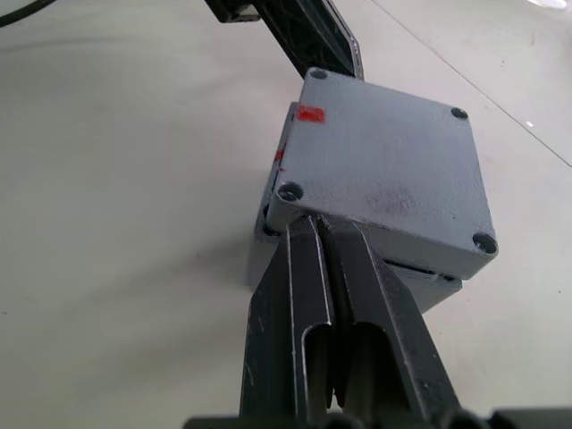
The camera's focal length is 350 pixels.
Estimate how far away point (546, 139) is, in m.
0.252
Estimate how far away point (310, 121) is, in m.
0.122
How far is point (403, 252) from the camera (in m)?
0.105
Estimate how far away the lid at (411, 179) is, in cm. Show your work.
Actual span ≈ 6.8 cm
Edge pixels: (283, 148), (485, 197)
Span in the image = sqrt((485 - 283)^2 + (197 - 148)^2) = 208 px
Depth = focal length * actual span / span in the image = 350 * 6.8 / 208 = 11.4 cm
